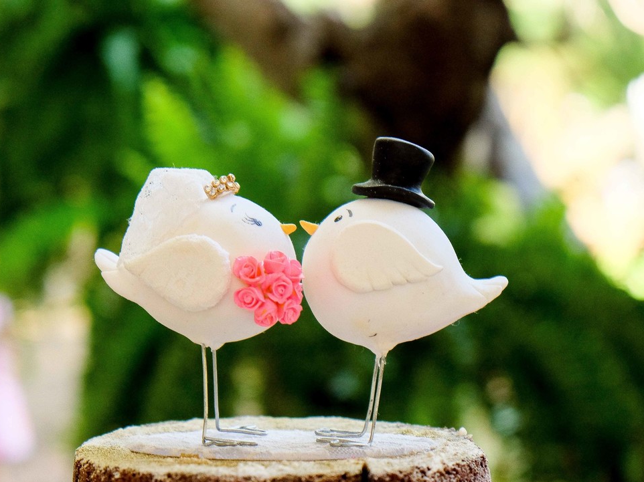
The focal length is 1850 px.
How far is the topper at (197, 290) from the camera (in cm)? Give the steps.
Edges: (132, 212), (266, 433)
Real size ≈ 9.3 cm
Size in pixels = sqrt((266 - 132)^2 + (433 - 212)^2) = 258 px
Distance = focal length * real size / size in pixels = 1850 * 9.3 / 258 = 66.7 cm
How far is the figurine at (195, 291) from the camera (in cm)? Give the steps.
Edges: (133, 210), (265, 432)
Real size ≈ 9.3 cm
Size in pixels = sqrt((265 - 133)^2 + (432 - 210)^2) = 258 px
Distance = focal length * real size / size in pixels = 1850 * 9.3 / 258 = 66.7 cm
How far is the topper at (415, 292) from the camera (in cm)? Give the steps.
Edges: (374, 144), (374, 433)
Real size ≈ 10.4 cm
Size in pixels = 433 - 144 = 289 px
Distance = focal length * real size / size in pixels = 1850 * 10.4 / 289 = 66.6 cm
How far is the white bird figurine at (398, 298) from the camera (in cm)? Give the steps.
Edges: (374, 141), (374, 432)
Real size ≈ 10.5 cm
Size in pixels = 432 - 141 = 291 px
Distance = focal length * real size / size in pixels = 1850 * 10.5 / 291 = 66.8 cm
